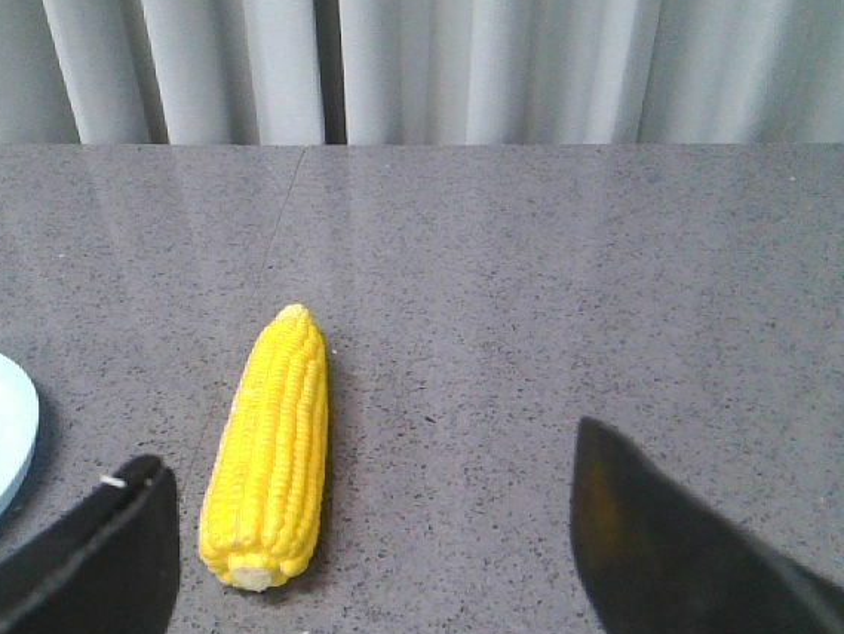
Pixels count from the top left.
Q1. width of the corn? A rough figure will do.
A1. 2 in

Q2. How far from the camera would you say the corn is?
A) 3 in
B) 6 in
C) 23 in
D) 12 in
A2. D

